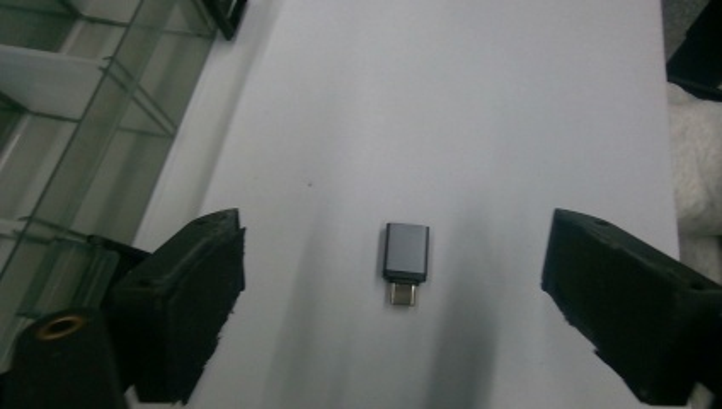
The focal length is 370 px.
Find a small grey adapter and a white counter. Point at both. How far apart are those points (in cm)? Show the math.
Small grey adapter: at (406, 259), depth: about 12.1 cm
White counter: at (477, 103), depth: about 14.8 cm
Difference across the image: about 6.7 cm
Depth difference = 14.8 - 12.1 = 2.7 cm
Total distance = sqrt(difference across the image^2 + depth difference^2) = sqrt(6.7^2 + 2.7^2) = 7.2 cm
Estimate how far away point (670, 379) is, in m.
0.063
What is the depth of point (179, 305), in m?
0.063
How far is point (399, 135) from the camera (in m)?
0.144
